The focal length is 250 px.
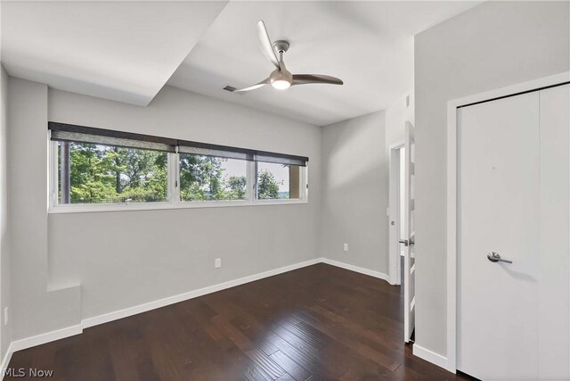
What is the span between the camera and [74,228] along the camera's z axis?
95.3 inches

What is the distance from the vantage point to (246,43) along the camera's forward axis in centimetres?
210

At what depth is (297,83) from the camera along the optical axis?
209cm

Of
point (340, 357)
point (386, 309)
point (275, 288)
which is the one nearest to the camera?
point (340, 357)

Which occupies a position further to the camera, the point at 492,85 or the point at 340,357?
the point at 340,357

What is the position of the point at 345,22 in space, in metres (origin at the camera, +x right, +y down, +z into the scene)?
(0.45, -1.26, 1.86)

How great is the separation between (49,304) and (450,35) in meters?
4.00

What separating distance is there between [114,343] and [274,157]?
2966 mm

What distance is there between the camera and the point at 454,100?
182 cm

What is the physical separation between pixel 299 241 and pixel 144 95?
315 cm

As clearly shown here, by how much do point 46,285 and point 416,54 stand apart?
149 inches

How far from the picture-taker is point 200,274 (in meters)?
3.21

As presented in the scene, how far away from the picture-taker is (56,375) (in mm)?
1803

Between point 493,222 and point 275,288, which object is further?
point 275,288

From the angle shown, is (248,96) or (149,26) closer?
(149,26)

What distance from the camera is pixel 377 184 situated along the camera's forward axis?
12.8ft

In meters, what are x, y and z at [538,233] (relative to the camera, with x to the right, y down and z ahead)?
(1.55, 0.26, 1.51)

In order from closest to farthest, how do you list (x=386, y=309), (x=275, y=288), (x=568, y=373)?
(x=568, y=373), (x=386, y=309), (x=275, y=288)

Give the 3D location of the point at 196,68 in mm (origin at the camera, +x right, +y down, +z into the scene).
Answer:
(-906, -1248, 2529)

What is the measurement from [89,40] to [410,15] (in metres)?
2.19

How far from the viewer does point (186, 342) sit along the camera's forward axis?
221 cm

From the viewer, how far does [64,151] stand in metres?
2.44

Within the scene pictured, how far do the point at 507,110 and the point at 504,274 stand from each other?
1078 millimetres
